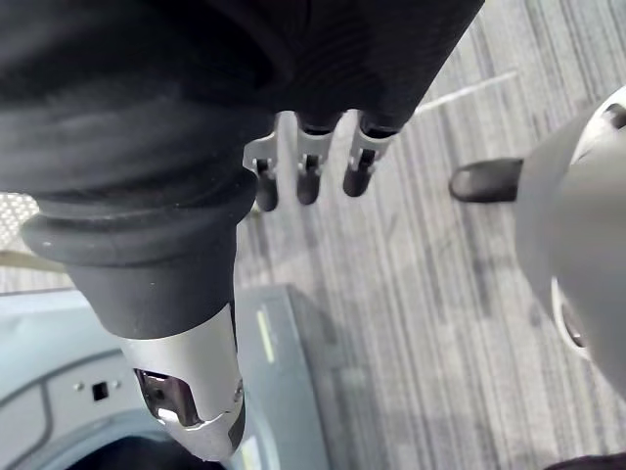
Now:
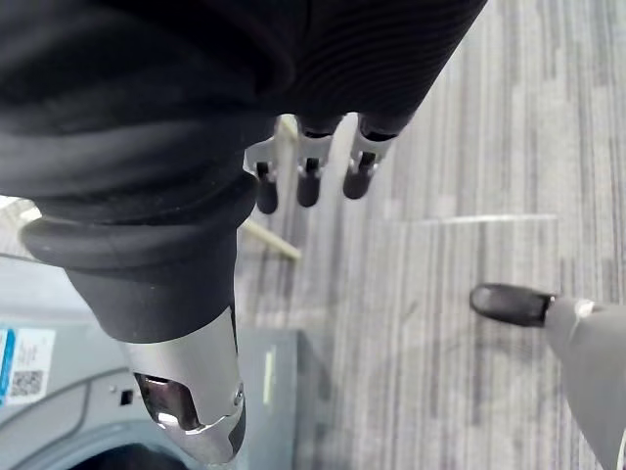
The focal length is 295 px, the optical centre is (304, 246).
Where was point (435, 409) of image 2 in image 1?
[443, 315]
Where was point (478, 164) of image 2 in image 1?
hidden
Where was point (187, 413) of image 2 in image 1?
on the gripper
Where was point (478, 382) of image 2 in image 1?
[479, 272]
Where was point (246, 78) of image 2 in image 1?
on the gripper
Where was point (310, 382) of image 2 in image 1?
[312, 330]
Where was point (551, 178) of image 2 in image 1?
[500, 33]
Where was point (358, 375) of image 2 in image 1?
[358, 308]
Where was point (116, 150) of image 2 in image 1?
on the gripper
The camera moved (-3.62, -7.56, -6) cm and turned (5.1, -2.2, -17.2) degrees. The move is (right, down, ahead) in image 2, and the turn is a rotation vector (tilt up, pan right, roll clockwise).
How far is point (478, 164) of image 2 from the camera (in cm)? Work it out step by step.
Match in image 1: hidden, so can't triangulate
Depth ≈ 66.5 cm
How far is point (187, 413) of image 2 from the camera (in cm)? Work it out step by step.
Match in image 1: it moves with the camera, so can't triangulate
Depth ≈ 7.8 cm
